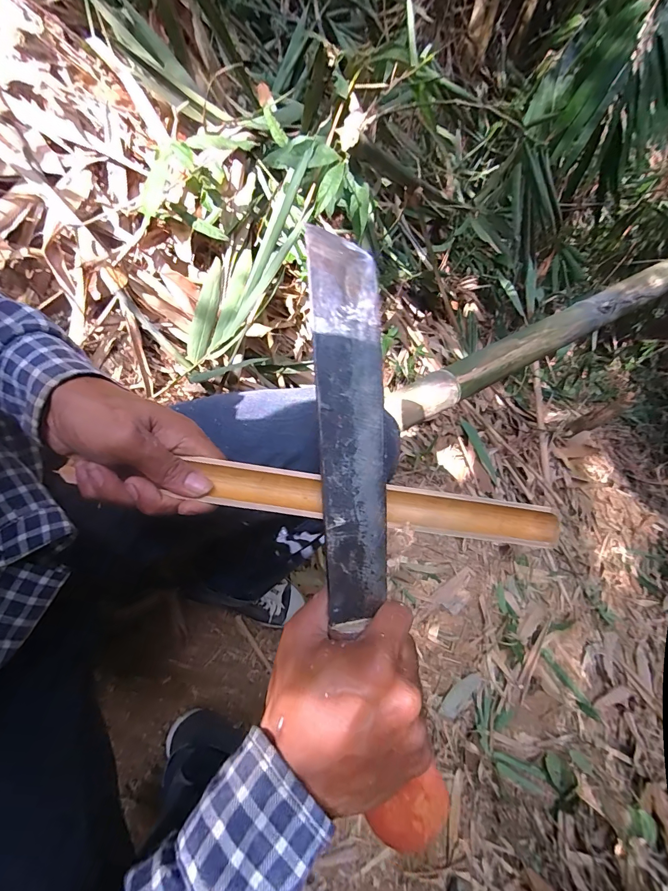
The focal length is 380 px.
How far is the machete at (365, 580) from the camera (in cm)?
24.2
